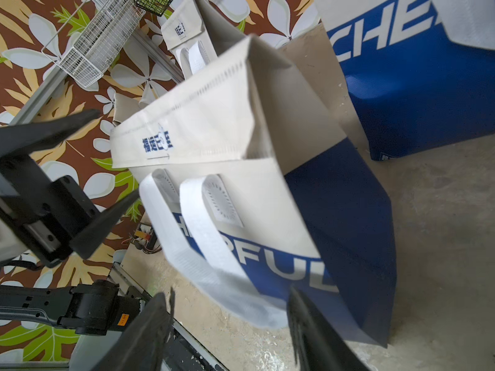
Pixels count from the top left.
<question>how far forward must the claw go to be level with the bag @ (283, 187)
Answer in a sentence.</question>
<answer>The forward distance from the fingertips along the gripper's axis to the bag @ (283, 187) is 1.3 centimeters.</answer>
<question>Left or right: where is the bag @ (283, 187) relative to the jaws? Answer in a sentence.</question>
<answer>The bag @ (283, 187) is positioned to the gripper's right.</answer>
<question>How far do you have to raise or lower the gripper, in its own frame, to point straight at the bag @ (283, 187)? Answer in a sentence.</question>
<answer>The up/down offset of the bag @ (283, 187) from the tool axis, in the gripper's own frame, is 4.9 centimeters up.</answer>
